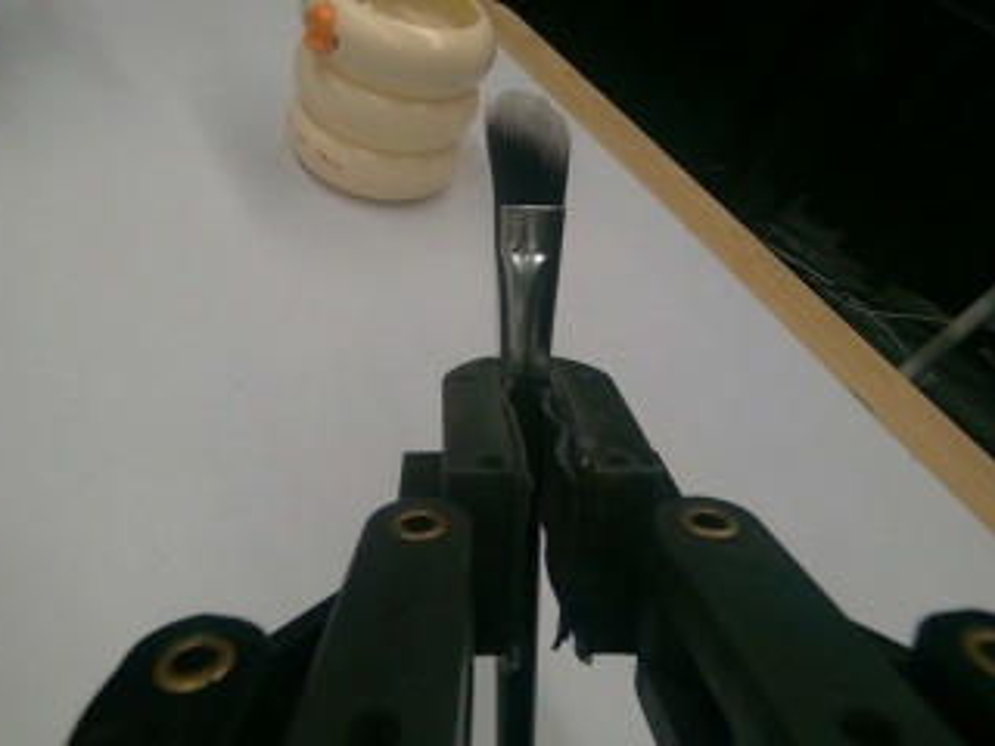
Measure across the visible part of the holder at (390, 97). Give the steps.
True size ≈ 9.8 cm
Opposite edges: (293, 101), (477, 101)
Apparent size = 477 − 293 = 184 px
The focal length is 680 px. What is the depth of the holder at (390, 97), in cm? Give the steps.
Depth = focal length × true size ÷ apparent size = 680 × 9.8 ÷ 184 = 36.2 cm
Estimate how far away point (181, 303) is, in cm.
29.8
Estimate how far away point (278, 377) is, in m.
0.287
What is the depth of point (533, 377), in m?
0.102
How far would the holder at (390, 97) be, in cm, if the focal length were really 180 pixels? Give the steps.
Depth = focal length × true size ÷ apparent size = 180 × 9.8 ÷ 184 = 9.6 cm
